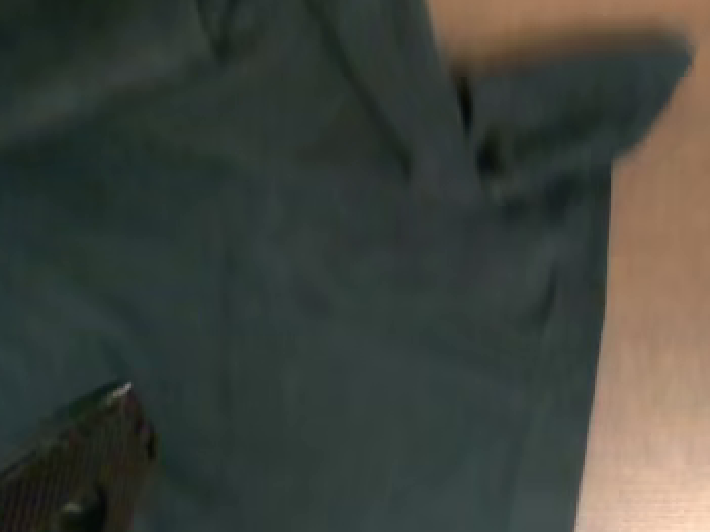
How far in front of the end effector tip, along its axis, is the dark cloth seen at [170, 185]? 24.1 centimetres.
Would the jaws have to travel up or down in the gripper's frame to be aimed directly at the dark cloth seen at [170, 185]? Down.
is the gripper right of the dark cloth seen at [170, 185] Yes.
